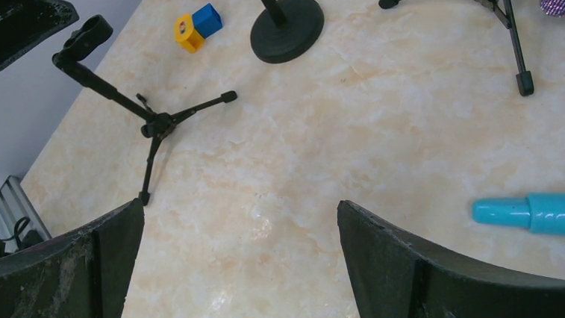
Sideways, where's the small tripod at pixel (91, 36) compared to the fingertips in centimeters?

17.2cm left

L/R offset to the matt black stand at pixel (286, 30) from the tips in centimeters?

5.8cm right

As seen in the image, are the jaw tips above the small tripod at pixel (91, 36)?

No

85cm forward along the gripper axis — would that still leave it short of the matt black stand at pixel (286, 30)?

No

